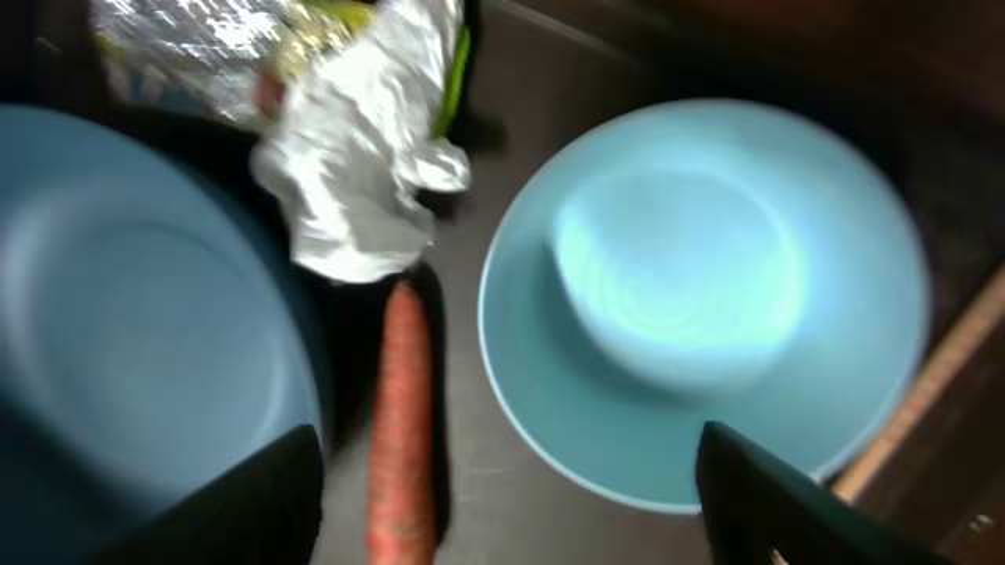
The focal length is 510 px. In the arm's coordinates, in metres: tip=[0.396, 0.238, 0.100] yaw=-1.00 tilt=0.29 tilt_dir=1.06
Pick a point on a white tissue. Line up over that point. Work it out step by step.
White tissue: pixel (347, 157)
Where the gripper would land: (532, 341)
Offset right in the picture ≈ -0.060 m
Offset up in the picture ≈ 0.061 m
Picture right, in the arm's axes = (cos(yaw), sin(yaw)) = (cos(-1.00), sin(-1.00)) = (0.540, -0.841)
Picture up, in the arm's axes = (-sin(yaw), cos(yaw)) = (0.841, 0.540)
Move = offset right * picture right + offset up * picture up = -0.060 * (0.540, -0.841) + 0.061 * (0.841, 0.540) = (0.019, 0.083) m
New position = tip + move = (0.396, 0.238) + (0.019, 0.083) = (0.415, 0.321) m
Distance to move = sqrt(0.019^2 + 0.083^2) = 0.085 m
Lined up before the move (within 0.02 m)? 0.085 >= 0.02, so no
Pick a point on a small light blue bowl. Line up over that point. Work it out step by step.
Small light blue bowl: pixel (707, 275)
Where the gripper would land: (532, 341)
Offset right in the picture ≈ 0.062 m
Offset up in the picture ≈ 0.021 m
Picture right, in the arm's axes = (cos(yaw), sin(yaw)) = (cos(-1.00), sin(-1.00)) = (0.540, -0.841)
Picture up, in the arm's axes = (-sin(yaw), cos(yaw)) = (0.841, 0.540)
Move = offset right * picture right + offset up * picture up = 0.062 * (0.540, -0.841) + 0.021 * (0.841, 0.540) = (0.051, -0.041) m
New position = tip + move = (0.396, 0.238) + (0.051, -0.041) = (0.447, 0.197) m
Distance to move = sqrt(0.051^2 + (-0.041)^2) = 0.065 m
Lined up before the move (within 0.02 m)? 0.065 >= 0.02, so no
